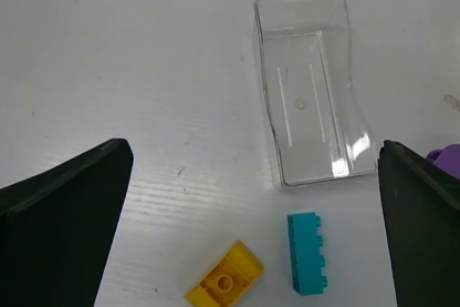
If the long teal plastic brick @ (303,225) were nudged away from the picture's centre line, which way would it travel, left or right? right
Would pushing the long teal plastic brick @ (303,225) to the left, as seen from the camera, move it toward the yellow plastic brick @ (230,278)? yes
